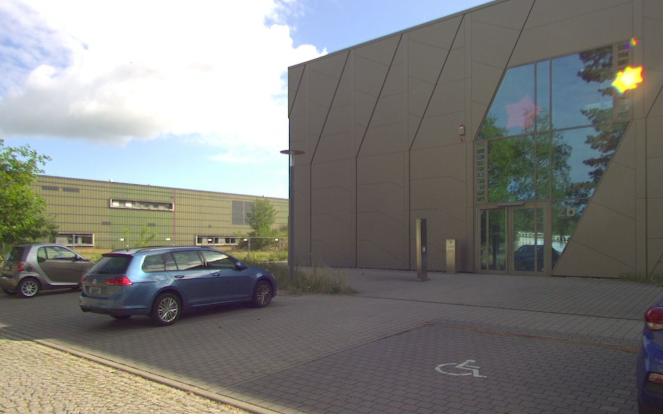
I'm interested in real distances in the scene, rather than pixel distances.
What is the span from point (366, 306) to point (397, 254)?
1001cm

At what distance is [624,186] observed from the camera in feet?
52.6

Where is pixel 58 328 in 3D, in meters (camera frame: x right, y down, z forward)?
(-5.24, 2.27, 9.32)

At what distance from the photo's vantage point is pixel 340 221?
23067mm

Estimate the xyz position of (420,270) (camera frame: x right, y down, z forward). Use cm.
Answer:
(294, 205, 1644)

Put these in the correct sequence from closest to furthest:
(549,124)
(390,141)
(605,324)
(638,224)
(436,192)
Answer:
(605,324) → (638,224) → (549,124) → (436,192) → (390,141)

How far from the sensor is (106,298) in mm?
8776

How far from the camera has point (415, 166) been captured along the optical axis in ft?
68.0

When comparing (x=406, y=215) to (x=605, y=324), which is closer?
(x=605, y=324)

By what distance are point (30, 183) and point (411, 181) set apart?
47.7ft

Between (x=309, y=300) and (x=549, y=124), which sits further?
(x=549, y=124)

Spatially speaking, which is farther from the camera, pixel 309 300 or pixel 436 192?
pixel 436 192

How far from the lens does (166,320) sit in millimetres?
9208

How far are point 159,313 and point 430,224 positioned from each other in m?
13.1

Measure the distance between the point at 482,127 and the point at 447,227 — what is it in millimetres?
3903

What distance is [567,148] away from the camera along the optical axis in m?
42.1

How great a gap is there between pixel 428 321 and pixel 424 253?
25.1ft

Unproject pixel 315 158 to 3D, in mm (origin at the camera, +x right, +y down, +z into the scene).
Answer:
(-762, -2249, 24164)

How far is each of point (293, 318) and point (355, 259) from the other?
1273cm

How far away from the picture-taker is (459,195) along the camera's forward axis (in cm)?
1944

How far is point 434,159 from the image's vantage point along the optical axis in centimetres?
2026

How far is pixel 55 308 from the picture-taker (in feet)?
40.0

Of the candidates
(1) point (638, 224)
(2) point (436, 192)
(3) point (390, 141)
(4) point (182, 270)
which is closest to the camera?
(4) point (182, 270)
